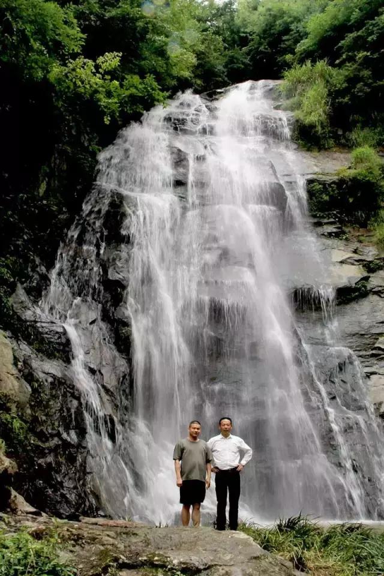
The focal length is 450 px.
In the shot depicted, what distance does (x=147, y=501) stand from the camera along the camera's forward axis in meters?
6.66

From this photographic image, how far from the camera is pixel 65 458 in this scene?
591 cm

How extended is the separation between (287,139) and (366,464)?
11.2 metres

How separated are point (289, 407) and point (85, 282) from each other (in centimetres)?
495

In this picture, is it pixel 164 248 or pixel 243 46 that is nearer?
pixel 164 248

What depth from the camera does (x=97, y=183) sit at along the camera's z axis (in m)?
12.8

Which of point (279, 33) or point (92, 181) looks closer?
point (92, 181)

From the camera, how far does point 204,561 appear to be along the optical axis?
3385 millimetres

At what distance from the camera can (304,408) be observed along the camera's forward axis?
8703 millimetres

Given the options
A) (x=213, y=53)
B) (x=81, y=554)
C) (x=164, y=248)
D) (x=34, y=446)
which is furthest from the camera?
(x=213, y=53)

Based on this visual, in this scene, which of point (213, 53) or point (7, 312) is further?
point (213, 53)

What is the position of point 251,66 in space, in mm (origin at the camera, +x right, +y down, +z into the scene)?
(3146, -11652, 23844)

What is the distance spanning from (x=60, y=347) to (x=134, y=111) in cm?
1145

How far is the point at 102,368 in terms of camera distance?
317 inches

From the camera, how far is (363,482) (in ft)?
25.5

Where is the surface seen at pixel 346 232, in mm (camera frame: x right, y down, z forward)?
(4378, -1573, 12820)

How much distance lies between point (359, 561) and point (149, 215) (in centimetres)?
887

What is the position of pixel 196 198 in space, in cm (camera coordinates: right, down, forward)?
(13, -255, 1288)

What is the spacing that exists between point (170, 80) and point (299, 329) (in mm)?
11468

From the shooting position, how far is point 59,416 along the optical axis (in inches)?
246

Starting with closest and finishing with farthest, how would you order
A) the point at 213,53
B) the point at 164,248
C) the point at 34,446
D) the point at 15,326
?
the point at 34,446 → the point at 15,326 → the point at 164,248 → the point at 213,53

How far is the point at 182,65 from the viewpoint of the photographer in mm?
17641

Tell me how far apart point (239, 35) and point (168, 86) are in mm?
9294
